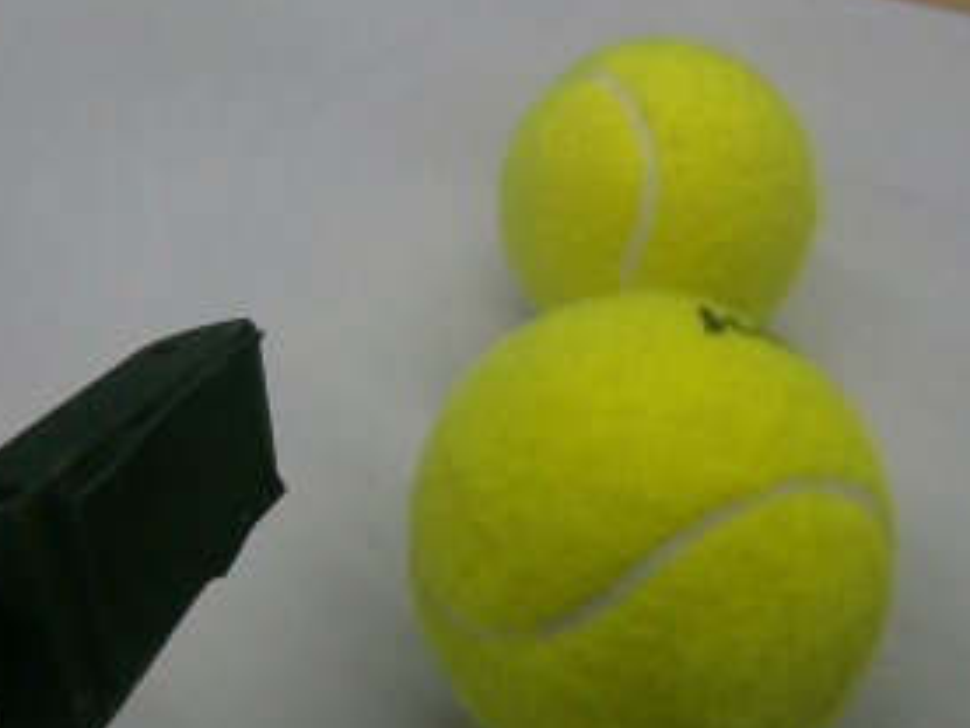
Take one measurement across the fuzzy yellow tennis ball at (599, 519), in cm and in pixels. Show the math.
Physical size ≈ 5.7 cm
Endpoints: (411, 519), (887, 519)
Size in pixels = 887 − 411 = 476 px
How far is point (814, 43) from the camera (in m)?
0.290
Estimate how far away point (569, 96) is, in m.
0.140
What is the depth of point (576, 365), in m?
0.088
